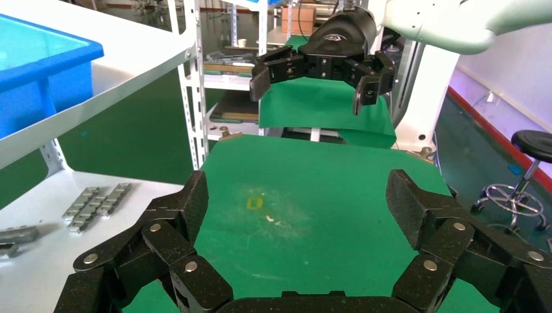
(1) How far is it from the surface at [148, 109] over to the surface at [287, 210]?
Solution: 2401 millimetres
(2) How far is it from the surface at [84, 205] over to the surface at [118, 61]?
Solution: 362 millimetres
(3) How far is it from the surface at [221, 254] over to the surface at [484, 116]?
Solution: 3139 millimetres
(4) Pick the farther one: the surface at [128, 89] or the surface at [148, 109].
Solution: the surface at [148, 109]
